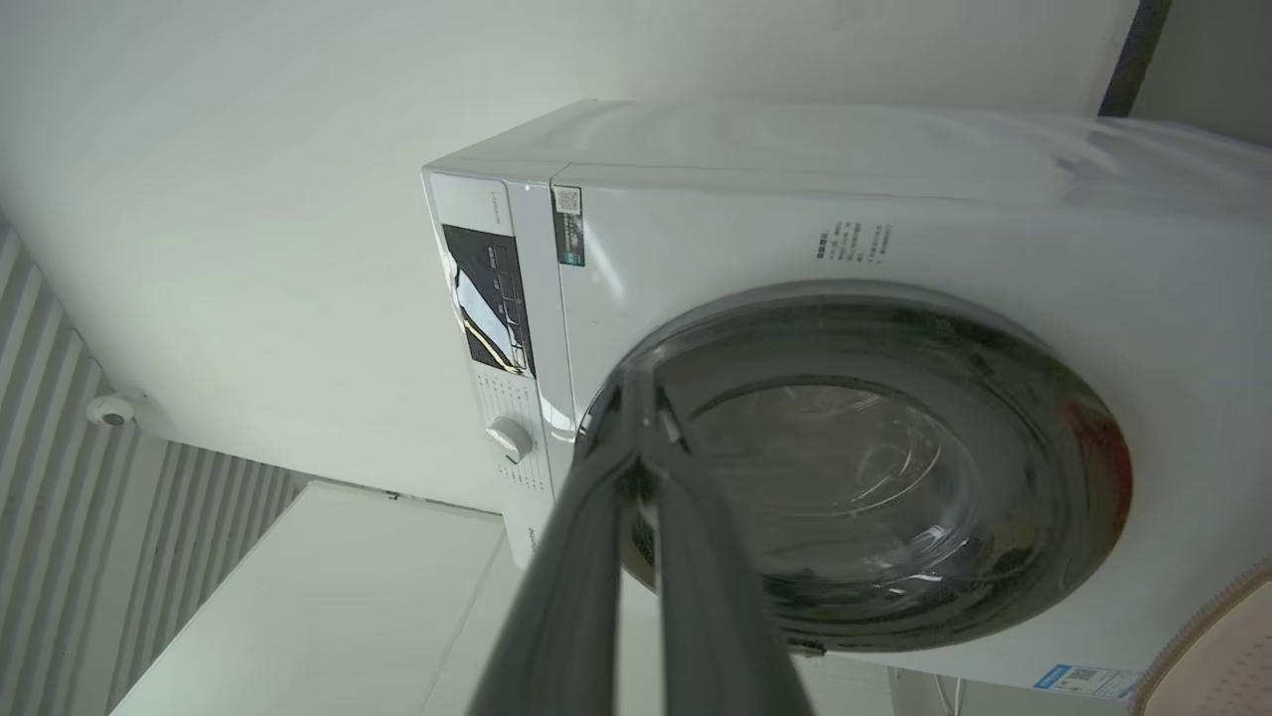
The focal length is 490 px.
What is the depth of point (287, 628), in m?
1.405
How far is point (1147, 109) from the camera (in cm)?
68.5
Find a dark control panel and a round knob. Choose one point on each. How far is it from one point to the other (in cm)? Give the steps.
Dark control panel: pixel (492, 299), depth ≈ 45.5 cm
Round knob: pixel (509, 439), depth ≈ 54.0 cm
Difference across the image ≈ 14.4 cm
Depth difference = 54.0 − 45.5 = 8.5 cm
Distance = √(difference across the image² + depth difference²) = √(14.4² + 8.5²) = 16.7 cm
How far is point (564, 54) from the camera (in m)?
0.852
